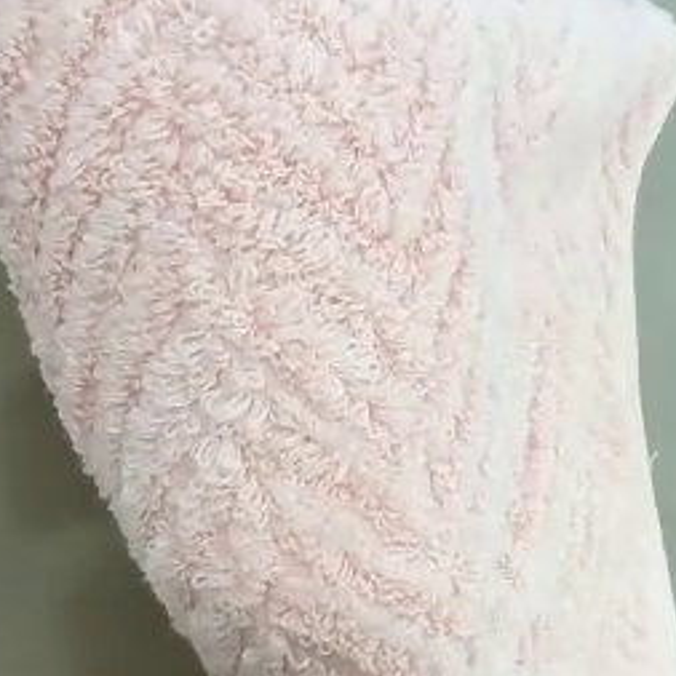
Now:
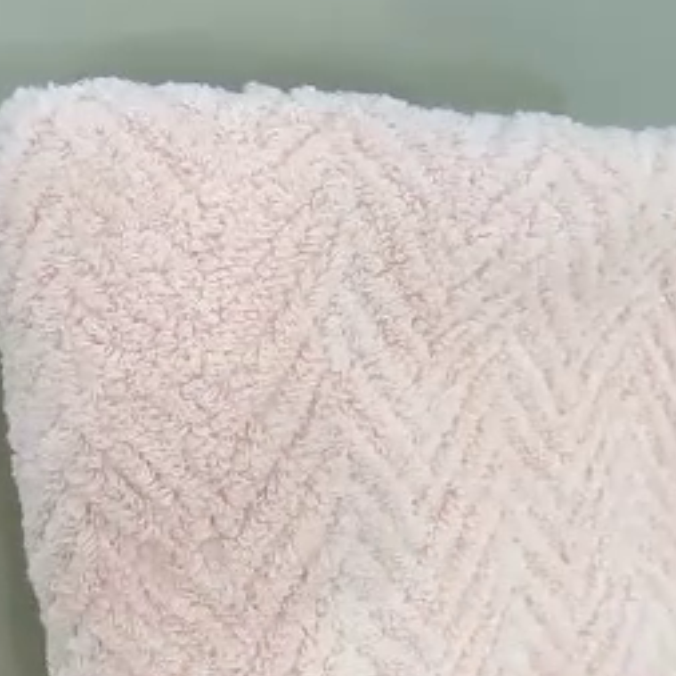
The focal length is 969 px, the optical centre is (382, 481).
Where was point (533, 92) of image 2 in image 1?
out of view
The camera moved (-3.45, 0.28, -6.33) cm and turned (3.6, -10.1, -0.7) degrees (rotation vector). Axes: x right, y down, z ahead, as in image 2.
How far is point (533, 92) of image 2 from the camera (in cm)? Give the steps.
In image 1: out of view, so can't triangulate
Depth by eye: about 28.2 cm
